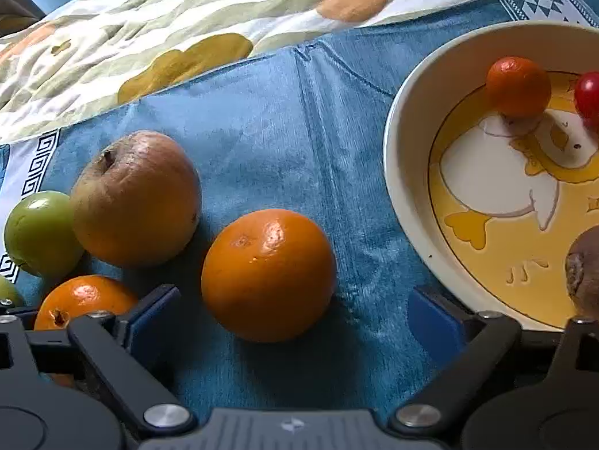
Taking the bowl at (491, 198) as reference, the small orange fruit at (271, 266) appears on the left side in the photo.
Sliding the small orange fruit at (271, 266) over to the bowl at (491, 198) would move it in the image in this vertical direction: up.
